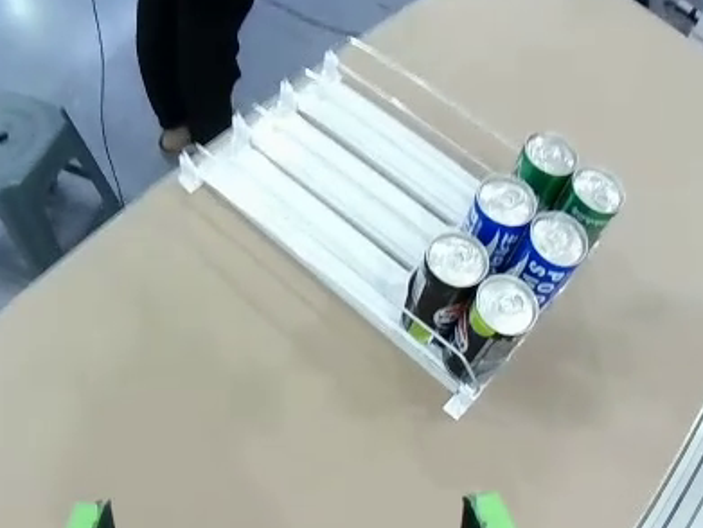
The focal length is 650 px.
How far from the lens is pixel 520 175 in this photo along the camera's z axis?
58.0cm

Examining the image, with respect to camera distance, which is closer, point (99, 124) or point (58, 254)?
point (58, 254)

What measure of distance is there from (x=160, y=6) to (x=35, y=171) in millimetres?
474

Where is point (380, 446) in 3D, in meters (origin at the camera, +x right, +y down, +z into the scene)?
(0.027, 0.162, 0.560)

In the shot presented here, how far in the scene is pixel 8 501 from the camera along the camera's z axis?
492mm

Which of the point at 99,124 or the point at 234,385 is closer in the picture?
the point at 234,385

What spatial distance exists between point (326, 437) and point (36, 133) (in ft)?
3.536

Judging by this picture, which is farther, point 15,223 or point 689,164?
point 15,223

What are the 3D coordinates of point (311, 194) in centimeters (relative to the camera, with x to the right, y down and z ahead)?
(-4.1, -7.4, 68.2)

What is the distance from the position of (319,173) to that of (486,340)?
28.6cm

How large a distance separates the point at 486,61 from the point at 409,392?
46.9 centimetres

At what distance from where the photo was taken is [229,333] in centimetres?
59.8

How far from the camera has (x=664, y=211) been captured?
73.2 centimetres

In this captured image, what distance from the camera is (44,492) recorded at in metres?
0.501

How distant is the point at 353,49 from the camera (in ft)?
2.647

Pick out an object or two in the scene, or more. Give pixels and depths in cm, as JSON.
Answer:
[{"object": "dispenser", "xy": [333, 169], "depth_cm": 69.9}, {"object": "grey stool", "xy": [18, 169], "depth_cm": 123.2}]

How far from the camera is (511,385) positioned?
60.2cm

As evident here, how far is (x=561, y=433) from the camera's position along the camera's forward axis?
58.2 cm
